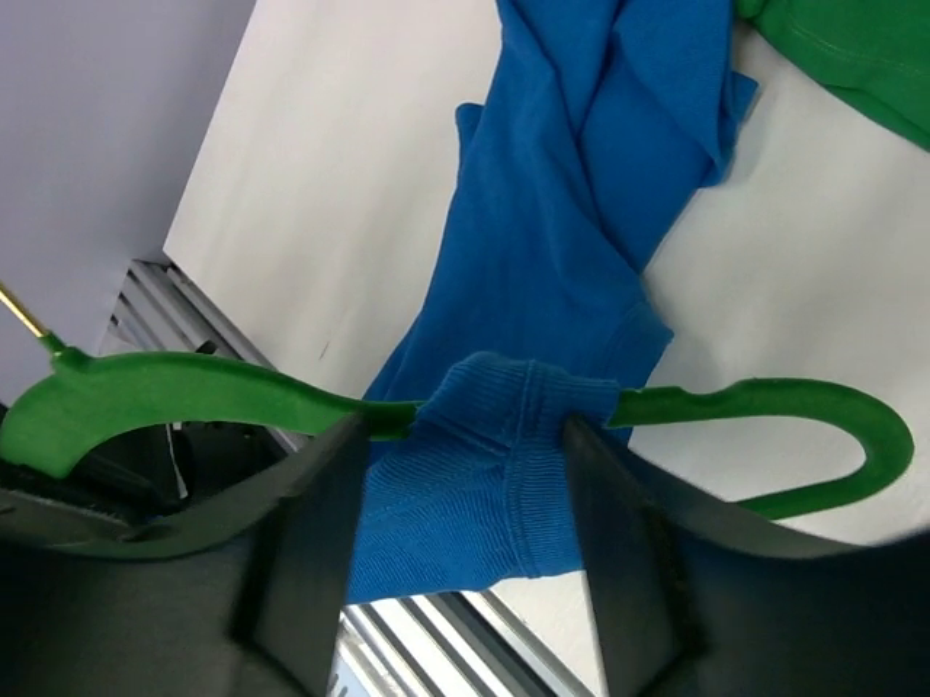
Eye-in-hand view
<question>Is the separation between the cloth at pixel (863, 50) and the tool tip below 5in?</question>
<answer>no</answer>
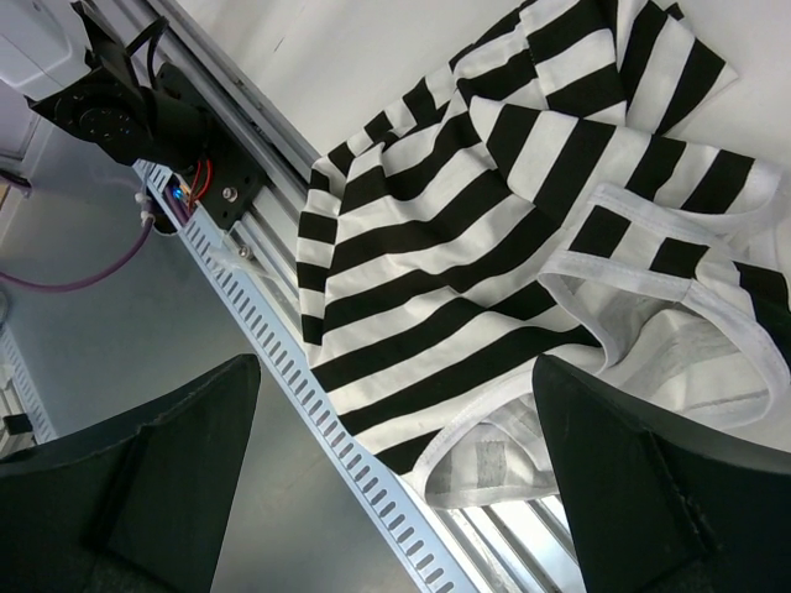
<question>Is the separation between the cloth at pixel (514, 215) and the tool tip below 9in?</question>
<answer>yes</answer>
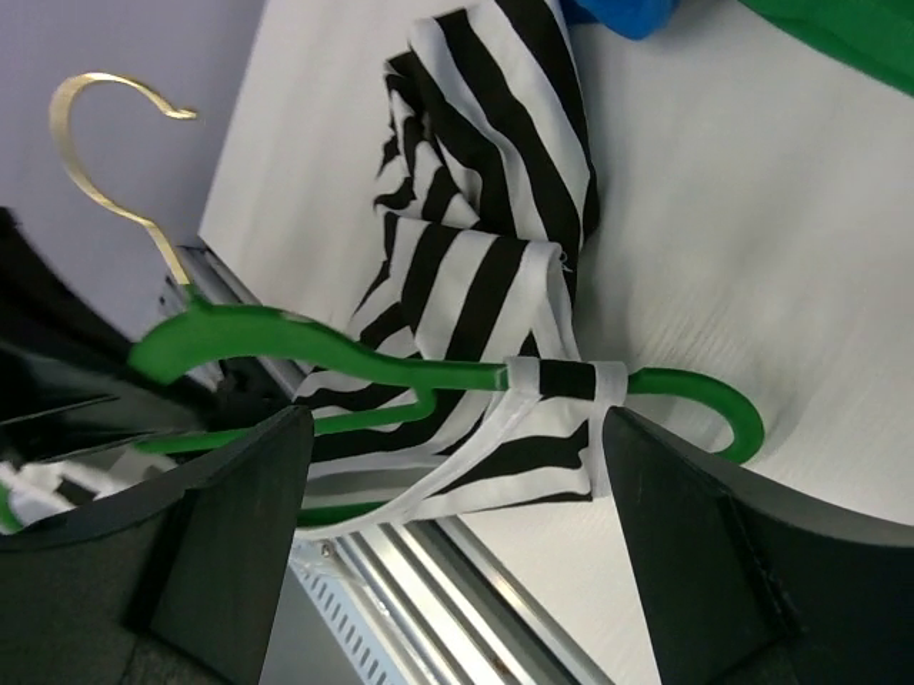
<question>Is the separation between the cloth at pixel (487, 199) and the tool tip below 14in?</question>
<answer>yes</answer>
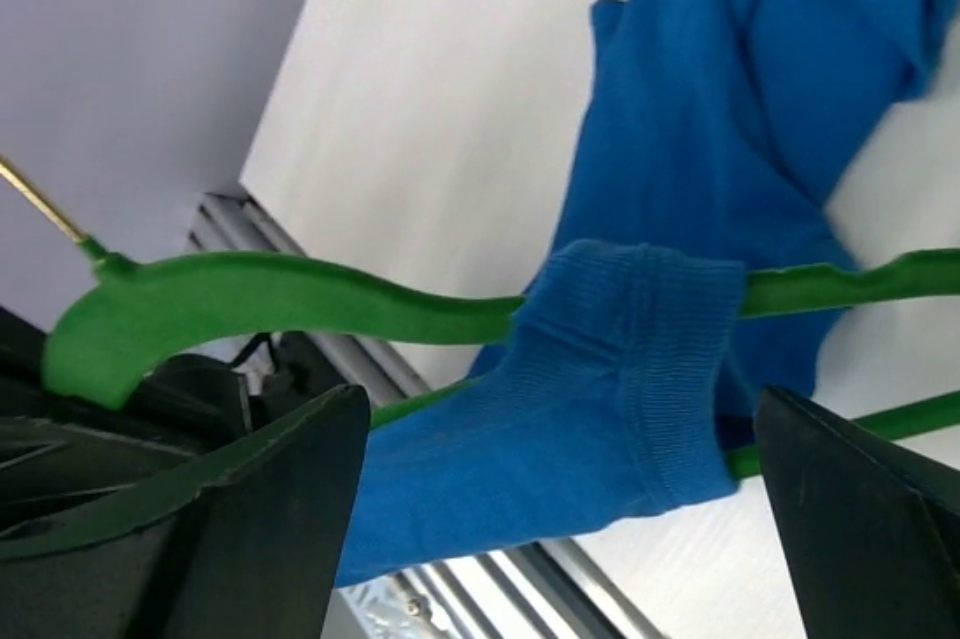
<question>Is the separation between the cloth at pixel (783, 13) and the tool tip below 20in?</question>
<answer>yes</answer>
